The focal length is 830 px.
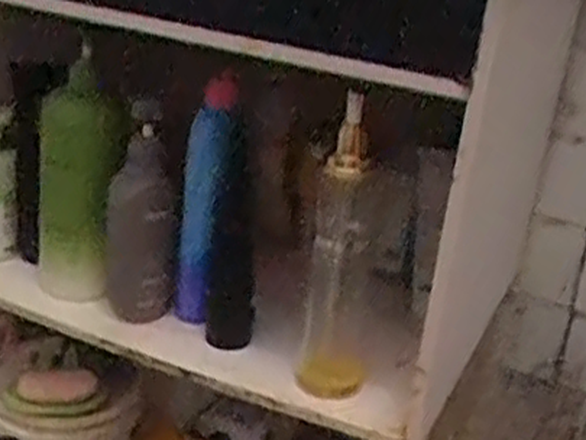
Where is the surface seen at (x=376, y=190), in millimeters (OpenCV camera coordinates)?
(86, -30, 844)

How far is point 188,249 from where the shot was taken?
2.706ft

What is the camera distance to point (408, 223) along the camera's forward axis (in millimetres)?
830

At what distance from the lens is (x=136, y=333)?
0.81 m

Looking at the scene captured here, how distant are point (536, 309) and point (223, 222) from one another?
49.5 cm

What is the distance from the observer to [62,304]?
0.86 metres

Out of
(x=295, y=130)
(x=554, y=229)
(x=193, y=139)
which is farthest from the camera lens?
(x=554, y=229)

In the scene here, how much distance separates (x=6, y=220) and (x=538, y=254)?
64.5 centimetres

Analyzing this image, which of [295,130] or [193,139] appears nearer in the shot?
[295,130]

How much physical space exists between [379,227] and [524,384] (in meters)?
0.40

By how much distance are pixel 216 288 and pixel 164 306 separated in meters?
0.06

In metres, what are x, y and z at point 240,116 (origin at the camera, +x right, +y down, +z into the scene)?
(-0.047, -0.094, 0.750)

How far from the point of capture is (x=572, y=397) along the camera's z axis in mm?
1109

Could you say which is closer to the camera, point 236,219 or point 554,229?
point 236,219

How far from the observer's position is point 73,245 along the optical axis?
2.811 ft

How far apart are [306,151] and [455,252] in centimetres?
42.4

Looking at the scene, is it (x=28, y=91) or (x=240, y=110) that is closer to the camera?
(x=240, y=110)

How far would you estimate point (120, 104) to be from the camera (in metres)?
0.80

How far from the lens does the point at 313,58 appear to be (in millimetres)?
626

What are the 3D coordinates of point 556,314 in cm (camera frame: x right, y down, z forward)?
(34.4, 12.4, 107.8)

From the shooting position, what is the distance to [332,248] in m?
0.71

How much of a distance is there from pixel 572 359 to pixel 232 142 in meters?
0.59

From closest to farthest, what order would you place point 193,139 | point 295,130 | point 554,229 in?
point 295,130 → point 193,139 → point 554,229
